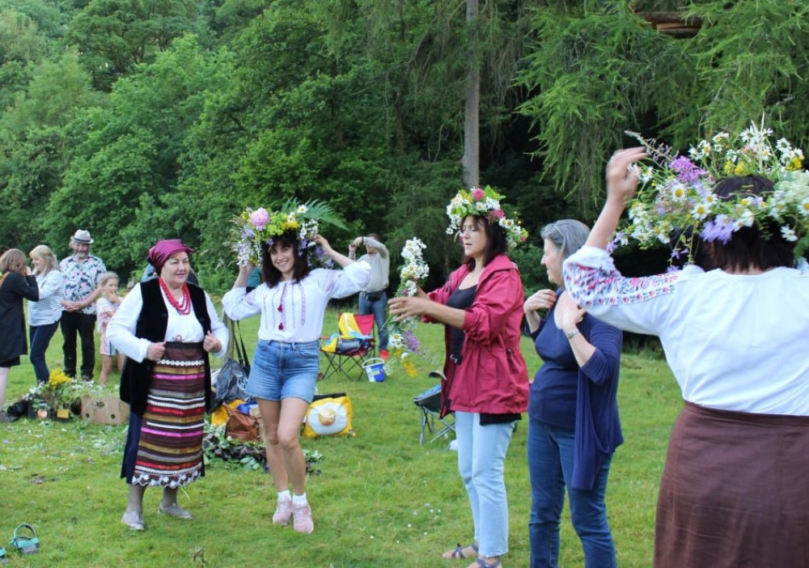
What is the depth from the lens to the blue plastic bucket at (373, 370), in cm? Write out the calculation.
Edges: (374, 357), (374, 383)
True size across the view ≈ 32.2 cm
Size in pixels = 383 − 357 = 26 px
Focal length ≈ 840 px
Depth = focal length × true size ÷ size in pixels = 840 × 32.2 ÷ 26 = 1040.3 cm
